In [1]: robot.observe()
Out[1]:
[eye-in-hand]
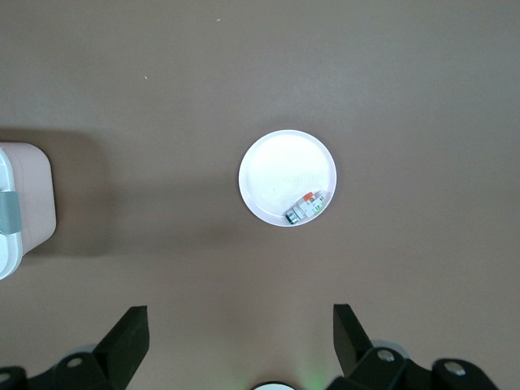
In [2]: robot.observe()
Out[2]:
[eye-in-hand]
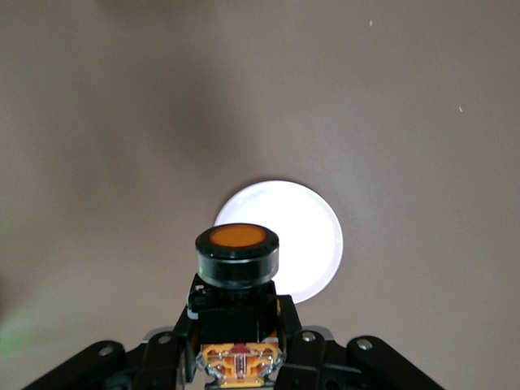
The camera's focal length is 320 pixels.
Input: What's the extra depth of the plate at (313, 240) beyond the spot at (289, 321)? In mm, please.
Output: 329
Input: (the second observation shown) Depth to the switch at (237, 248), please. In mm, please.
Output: 129
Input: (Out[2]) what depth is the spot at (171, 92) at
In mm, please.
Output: 437
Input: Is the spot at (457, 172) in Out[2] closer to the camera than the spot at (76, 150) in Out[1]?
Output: Yes.
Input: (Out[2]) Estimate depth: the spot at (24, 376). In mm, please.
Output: 523
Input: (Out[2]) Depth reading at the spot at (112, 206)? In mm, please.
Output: 467
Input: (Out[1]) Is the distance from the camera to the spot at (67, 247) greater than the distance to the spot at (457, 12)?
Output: Yes.
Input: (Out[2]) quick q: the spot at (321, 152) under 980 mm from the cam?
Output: Yes.
